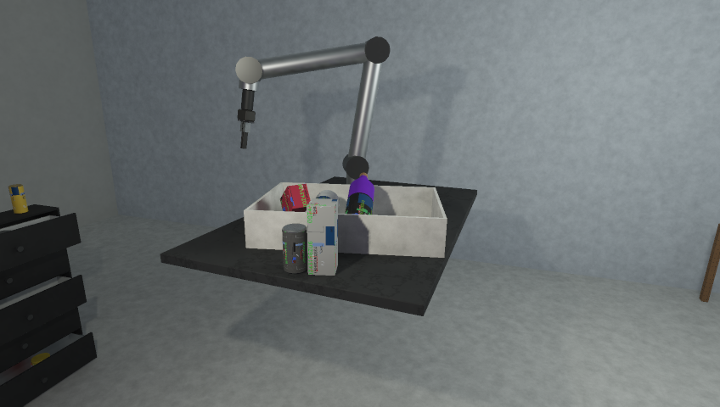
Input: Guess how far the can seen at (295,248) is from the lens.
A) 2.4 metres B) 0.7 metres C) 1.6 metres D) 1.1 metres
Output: D)
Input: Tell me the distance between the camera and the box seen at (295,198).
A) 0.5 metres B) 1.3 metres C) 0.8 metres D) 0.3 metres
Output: B)
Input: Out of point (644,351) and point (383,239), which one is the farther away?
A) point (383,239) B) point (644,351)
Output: B)
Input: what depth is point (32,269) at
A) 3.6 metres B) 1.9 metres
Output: B)
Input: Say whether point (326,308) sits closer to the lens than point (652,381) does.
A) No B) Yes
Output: A)
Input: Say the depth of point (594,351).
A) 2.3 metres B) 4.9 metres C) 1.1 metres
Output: A)
